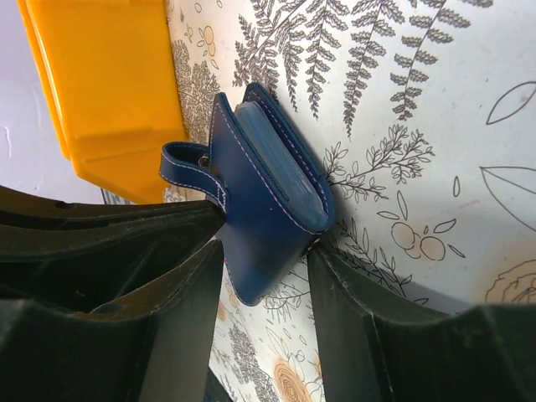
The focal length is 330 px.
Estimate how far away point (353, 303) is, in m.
0.08
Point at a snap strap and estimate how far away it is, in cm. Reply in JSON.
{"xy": [185, 161], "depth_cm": 18.1}
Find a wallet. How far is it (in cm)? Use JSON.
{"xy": [257, 171], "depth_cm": 13.1}
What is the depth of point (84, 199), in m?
0.70
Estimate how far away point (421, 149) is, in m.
0.10
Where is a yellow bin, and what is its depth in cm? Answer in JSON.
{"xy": [101, 50], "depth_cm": 19.9}
